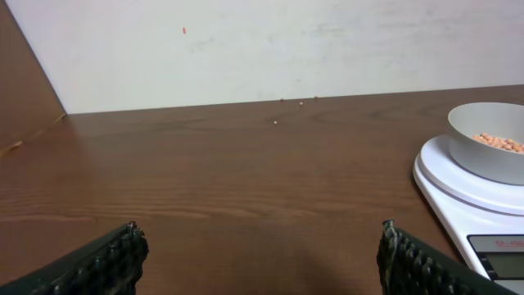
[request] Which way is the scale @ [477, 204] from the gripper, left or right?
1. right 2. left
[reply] 1
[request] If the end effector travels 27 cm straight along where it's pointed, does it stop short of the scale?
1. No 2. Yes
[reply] 1
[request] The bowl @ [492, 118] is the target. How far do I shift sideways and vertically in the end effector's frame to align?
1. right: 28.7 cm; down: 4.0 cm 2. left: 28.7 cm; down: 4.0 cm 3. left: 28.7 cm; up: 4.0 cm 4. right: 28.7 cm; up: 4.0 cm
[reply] 1
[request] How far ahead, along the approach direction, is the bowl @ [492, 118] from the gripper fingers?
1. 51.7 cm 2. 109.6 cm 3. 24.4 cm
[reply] 3
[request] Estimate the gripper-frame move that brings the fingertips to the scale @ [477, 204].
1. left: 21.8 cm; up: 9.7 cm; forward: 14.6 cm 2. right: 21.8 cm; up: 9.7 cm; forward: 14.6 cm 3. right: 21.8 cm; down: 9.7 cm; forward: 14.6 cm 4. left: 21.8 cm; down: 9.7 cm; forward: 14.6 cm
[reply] 3
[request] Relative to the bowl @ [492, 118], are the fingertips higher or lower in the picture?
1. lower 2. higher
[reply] 1
